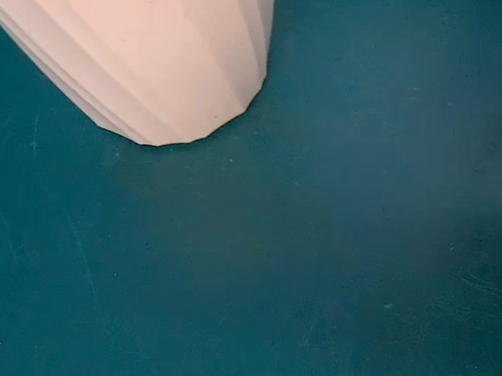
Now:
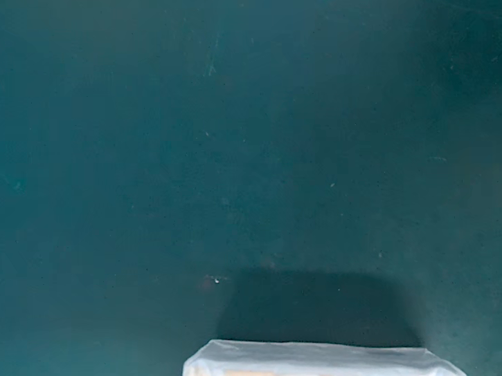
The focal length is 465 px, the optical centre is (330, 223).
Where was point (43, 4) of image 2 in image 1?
[214, 282]
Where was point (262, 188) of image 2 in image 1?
out of view
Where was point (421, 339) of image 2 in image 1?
out of view
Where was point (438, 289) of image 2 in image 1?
out of view
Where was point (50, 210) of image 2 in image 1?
out of view
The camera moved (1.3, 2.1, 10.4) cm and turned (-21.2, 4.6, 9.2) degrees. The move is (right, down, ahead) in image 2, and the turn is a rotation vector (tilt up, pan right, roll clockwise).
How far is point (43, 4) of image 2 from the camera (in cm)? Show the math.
In image 1: (214, 282)
Lens distortion: small, but non-square pixels can throw off triangulation
Depth by eye ≈ 18.4 cm
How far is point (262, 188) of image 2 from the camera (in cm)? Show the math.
In image 1: out of view, so can't triangulate
Depth by eye ≈ 18.7 cm
